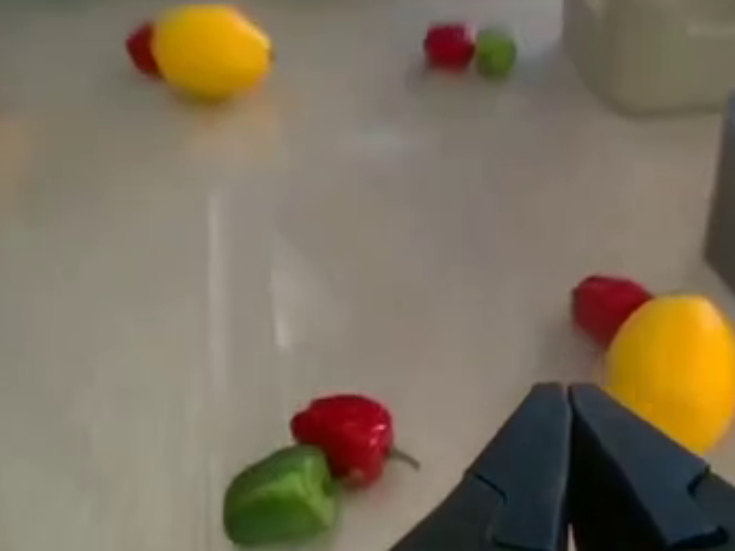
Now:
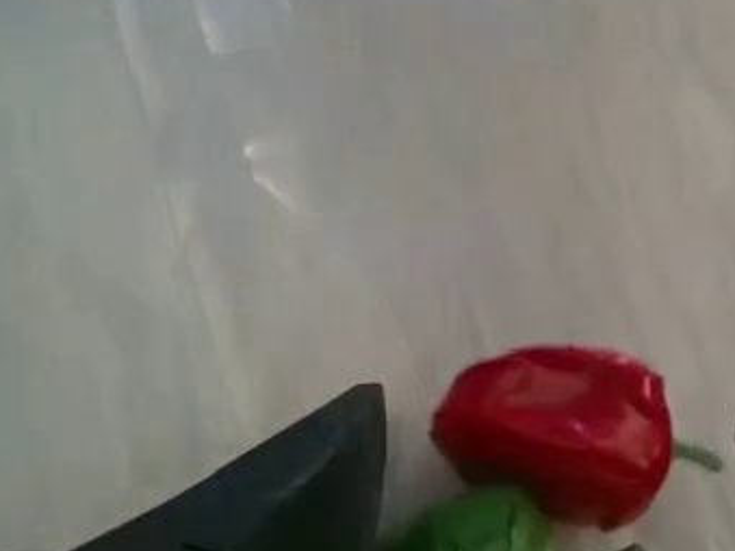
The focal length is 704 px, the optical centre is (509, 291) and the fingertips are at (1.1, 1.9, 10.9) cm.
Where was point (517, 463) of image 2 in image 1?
[324, 441]
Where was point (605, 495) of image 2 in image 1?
[362, 462]
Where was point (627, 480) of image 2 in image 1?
[371, 455]
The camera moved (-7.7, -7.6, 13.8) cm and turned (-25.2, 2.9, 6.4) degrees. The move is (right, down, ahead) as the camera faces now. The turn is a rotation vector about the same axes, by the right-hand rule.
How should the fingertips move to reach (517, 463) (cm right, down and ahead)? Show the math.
Match in image 1: (324, 441)
Lens distortion: small
Corrected for the turn = (324, 441) rotated by (25.2, -2.9, -6.4) degrees = (286, 149)
Disparity in y = 149 − 463 = -314 px
Pixels from centre = 149 − 291 = -142 px
Depth = (focal length × move down − pixels from centre × move ahead) / disparity = (704 × (-7.6) − (-142) × 13.8) / (-314) = (-5350.4 − (-1959.6)) / (-314) = -3390.8 / (-314) = 10.8 cm
Right of the camera = (x − centre x) × depth / focal length = (517 − 509) × 10.8 / 704 = 0.1 cm
Down from the camera = (y − centre y) × depth / focal length = (463 − 291) × 10.8 / 704 = 2.6 cm
From the fingertips = (right, down, depth) − fingertips = (0.1, 2.6, 10.8) − (1.1, 1.9, 10.9) = (-1.0, 0.7, -0.1) cm
Between the fingers? yes
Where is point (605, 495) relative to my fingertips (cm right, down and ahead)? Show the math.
Match in image 1: (362, 462)
Lens distortion: small
Corrected for the turn = (362, 462) rotated by (25.2, -2.9, -6.4) degrees = (329, 165)
Disparity in y = 165 − 495 = -330 px
Pixels from centre = 165 − 291 = -126 px
Depth = (focal length × move down − pixels from centre × move ahead) / disparity = (704 × (-7.6) − (-126) × 13.8) / (-330) = (-5350.4 − (-1738.8)) / (-330) = -3611.6 / (-330) = 10.9 cm
Right of the camera = (x − centre x) × depth / focal length = (605 − 509) × 10.9 / 704 = 1.5 cm
Down from the camera = (y − centre y) × depth / focal length = (495 − 291) × 10.9 / 704 = 3.2 cm
From the fingertips = (right, down, depth) − fingertips = (1.5, 3.2, 10.9) − (1.1, 1.9, 10.9) = (0.4, 1.3, 0.0) cm
Between the fingers? maybe
